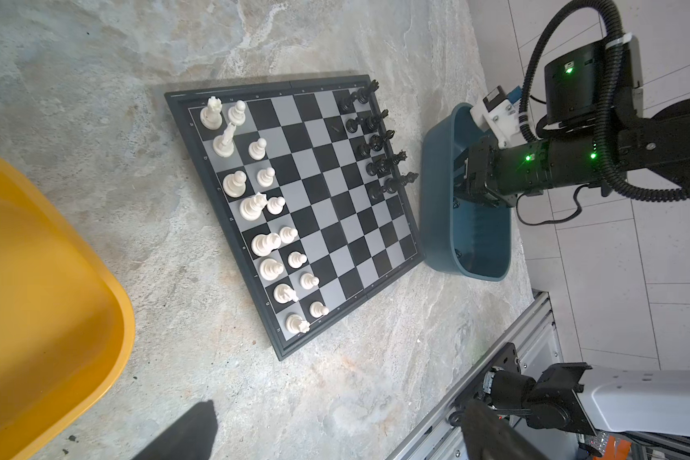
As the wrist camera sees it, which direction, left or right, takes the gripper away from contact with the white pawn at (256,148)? right
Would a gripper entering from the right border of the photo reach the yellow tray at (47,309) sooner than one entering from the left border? no
